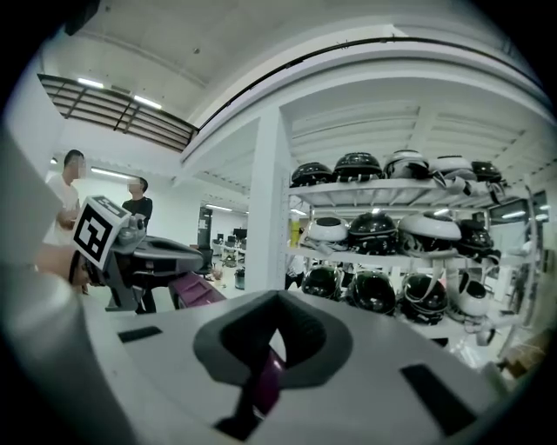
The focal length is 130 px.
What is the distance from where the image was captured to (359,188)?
0.668 m

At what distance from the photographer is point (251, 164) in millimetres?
2473

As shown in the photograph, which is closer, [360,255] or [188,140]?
[360,255]

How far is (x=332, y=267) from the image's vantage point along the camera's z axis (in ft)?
3.588

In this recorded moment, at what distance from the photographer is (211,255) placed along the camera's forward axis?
11.592ft

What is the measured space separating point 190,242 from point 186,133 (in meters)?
3.061

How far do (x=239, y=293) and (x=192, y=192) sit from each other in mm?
3577

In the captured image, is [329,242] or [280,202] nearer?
[329,242]

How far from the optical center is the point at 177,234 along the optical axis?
3270 millimetres

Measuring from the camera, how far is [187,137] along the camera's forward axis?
2.380 m

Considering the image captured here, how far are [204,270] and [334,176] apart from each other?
366.0cm

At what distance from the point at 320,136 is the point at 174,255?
2.035 metres

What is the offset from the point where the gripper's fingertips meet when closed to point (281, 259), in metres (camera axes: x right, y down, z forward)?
(0.022, 0.195, 0.799)

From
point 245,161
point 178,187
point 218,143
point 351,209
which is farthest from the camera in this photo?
point 178,187

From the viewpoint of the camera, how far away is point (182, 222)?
3394 millimetres

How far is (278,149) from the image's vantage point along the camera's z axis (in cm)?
93.1

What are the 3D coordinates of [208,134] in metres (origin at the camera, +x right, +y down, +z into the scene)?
(-1.043, -1.327, 1.576)

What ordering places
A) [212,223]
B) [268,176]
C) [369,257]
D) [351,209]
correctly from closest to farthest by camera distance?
[369,257]
[268,176]
[351,209]
[212,223]

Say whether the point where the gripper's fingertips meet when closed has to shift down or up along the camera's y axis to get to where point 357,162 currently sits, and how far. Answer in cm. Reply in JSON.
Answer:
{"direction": "up", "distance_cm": 40.0}

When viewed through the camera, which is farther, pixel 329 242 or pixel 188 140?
pixel 188 140

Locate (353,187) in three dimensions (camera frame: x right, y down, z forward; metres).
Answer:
(0.428, -0.213, 0.683)

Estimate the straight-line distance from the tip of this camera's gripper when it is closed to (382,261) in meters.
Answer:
0.737

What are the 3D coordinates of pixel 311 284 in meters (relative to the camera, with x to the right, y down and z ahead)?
(0.241, 0.459, 0.932)

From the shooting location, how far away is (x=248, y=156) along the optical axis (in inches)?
84.82

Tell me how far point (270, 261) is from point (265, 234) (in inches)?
7.25

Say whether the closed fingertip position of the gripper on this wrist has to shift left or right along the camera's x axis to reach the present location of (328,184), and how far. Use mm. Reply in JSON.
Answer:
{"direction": "right", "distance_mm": 310}

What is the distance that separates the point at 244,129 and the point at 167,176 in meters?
3.209
